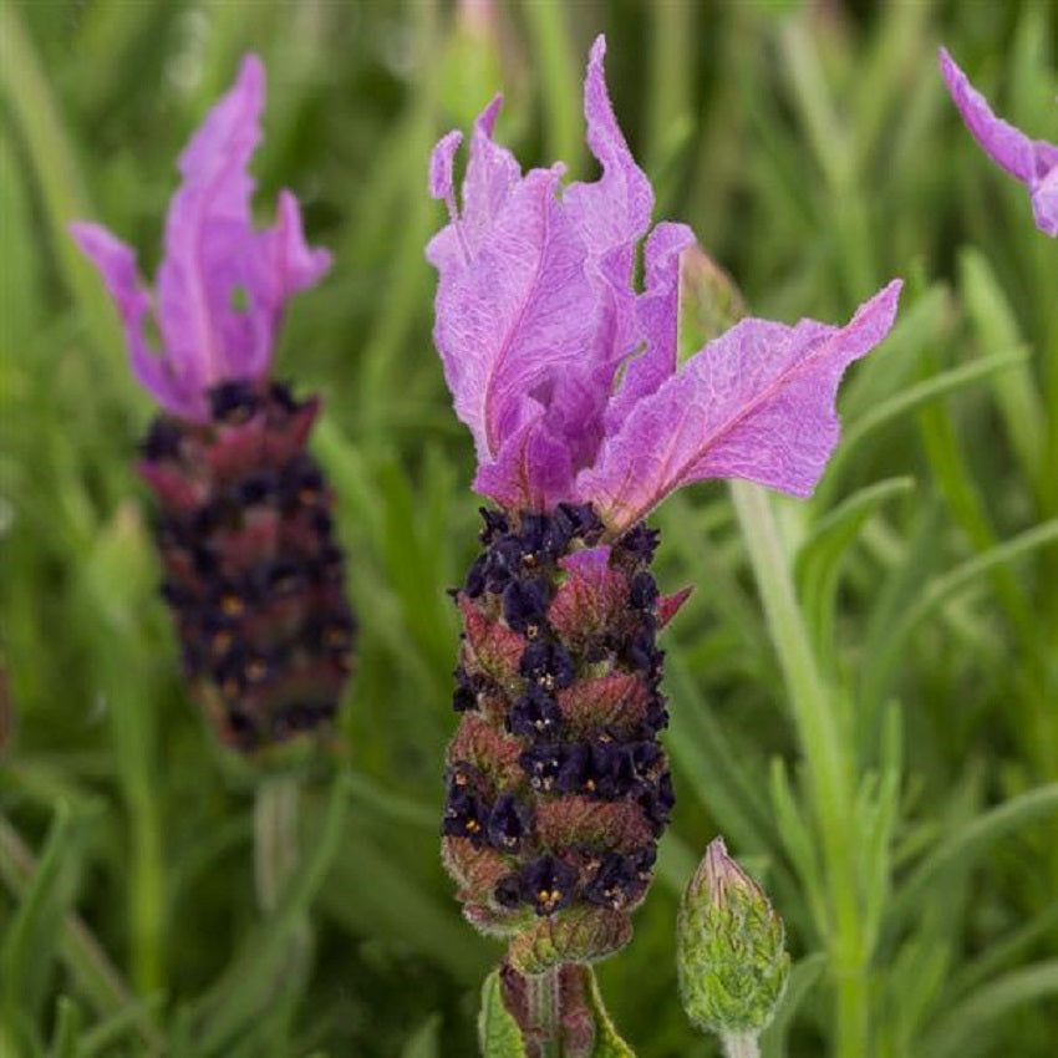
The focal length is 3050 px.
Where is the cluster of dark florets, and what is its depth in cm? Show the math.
Pixel: (558, 721)
Edge pixels: (547, 915), (565, 504)
Size in pixels = √((565 - 547)² + (915 - 504)²) = 411 px
True size ≈ 2.4 cm
Distance = focal length · true size / size in pixels = 3050 · 2.4 / 411 = 17.8 cm
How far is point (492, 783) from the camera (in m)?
0.179
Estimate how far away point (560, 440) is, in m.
0.181
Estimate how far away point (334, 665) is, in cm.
24.3
